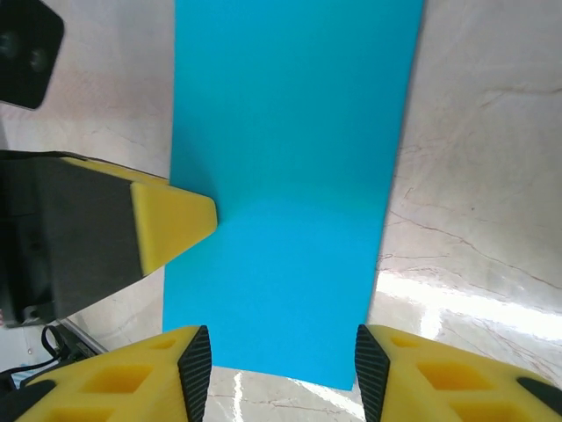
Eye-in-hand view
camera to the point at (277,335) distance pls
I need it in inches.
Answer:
Roughly 6.6 inches
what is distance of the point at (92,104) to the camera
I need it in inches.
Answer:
Roughly 11.1 inches
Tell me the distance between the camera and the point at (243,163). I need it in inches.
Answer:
Roughly 6.0 inches
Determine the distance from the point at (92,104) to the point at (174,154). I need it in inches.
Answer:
Roughly 6.8 inches
